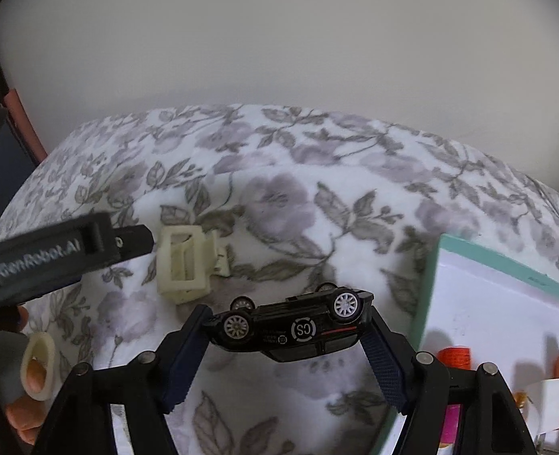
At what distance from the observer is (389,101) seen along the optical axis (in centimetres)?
27.8

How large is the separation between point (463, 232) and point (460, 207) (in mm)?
32

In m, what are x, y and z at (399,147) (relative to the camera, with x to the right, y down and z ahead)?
(0.137, -0.093, 0.250)

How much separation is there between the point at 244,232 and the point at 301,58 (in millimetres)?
256

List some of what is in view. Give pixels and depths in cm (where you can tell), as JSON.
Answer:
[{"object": "black toy car", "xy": [290, 326], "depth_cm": 8.8}, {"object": "orange spool", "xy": [455, 356], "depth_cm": 10.3}, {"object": "teal-edged open box", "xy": [511, 276]}, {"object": "white card", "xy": [551, 400]}]

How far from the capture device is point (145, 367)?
6.2 centimetres

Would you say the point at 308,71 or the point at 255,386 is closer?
the point at 255,386

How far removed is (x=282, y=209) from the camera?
207 millimetres

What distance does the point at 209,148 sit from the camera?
0.28m

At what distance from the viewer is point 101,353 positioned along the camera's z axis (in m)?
0.14

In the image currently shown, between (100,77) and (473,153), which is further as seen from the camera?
(100,77)

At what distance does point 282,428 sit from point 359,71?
1.227 feet

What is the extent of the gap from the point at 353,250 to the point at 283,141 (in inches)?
6.25

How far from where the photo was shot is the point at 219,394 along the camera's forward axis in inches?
4.98

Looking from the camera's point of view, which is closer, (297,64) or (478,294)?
(478,294)

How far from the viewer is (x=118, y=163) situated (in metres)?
0.30

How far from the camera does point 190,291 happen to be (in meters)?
0.15

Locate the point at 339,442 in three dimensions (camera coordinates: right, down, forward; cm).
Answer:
(3.5, 12.5, 10.1)
